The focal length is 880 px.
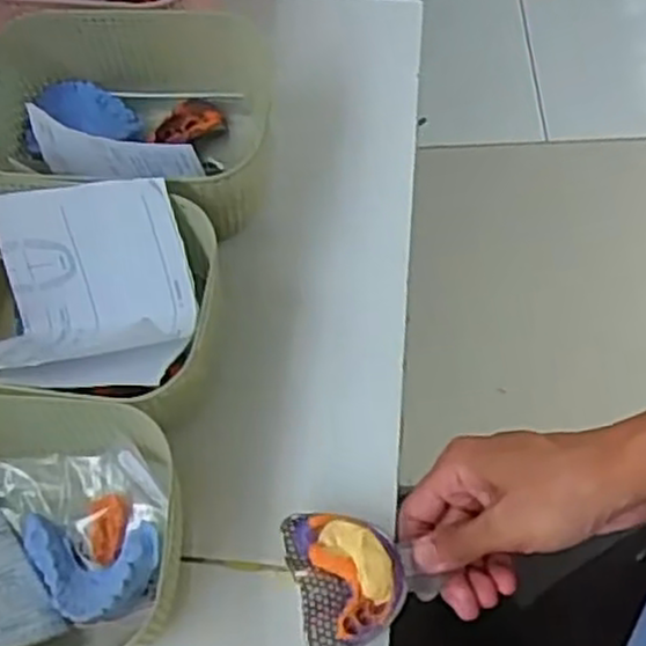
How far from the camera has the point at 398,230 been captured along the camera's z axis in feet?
1.851

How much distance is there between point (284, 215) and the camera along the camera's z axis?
55.8 cm

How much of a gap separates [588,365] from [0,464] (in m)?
1.380

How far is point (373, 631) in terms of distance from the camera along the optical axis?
0.429 meters

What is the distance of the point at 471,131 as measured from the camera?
2039mm

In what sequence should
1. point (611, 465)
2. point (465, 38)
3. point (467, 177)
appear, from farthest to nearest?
point (465, 38)
point (467, 177)
point (611, 465)

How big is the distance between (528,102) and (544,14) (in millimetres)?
240

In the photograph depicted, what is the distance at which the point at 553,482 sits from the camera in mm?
421

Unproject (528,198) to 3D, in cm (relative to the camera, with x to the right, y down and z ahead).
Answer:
(36.9, -22.4, 158.8)

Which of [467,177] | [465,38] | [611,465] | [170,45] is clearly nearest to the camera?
[611,465]

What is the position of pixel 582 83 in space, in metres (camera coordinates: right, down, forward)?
(0.592, -0.545, 2.010)

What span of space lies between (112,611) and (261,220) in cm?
24.6

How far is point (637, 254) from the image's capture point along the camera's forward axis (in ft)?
5.378

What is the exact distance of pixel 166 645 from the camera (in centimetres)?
46.1

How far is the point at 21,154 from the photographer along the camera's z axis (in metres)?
0.542

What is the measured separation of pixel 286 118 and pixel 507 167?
1061mm

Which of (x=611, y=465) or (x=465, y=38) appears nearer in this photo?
(x=611, y=465)

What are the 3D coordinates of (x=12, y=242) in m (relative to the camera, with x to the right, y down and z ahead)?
(-0.172, -0.045, 0.483)

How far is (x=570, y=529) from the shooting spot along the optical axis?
418mm

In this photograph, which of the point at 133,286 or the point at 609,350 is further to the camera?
the point at 609,350

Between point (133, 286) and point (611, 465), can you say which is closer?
point (611, 465)

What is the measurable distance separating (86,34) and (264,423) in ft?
0.857

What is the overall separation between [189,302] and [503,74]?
1635 mm
